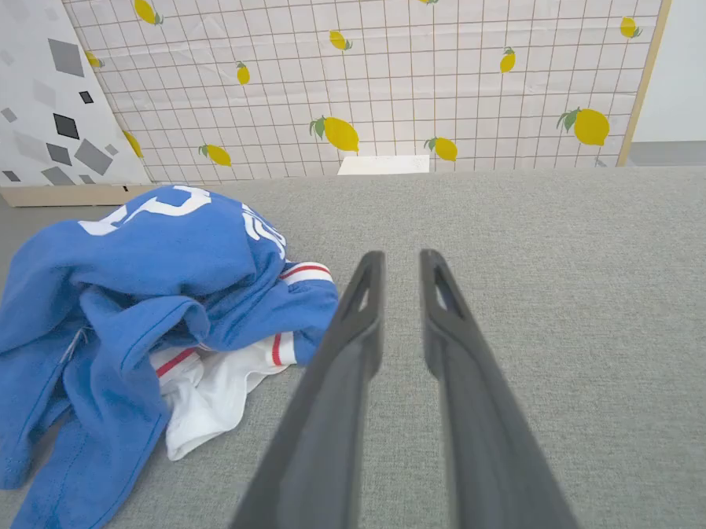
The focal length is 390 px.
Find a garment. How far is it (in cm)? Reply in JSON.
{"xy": [145, 303], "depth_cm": 19.8}
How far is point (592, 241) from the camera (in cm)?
31.3
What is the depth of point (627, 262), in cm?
29.0
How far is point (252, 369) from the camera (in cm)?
24.3
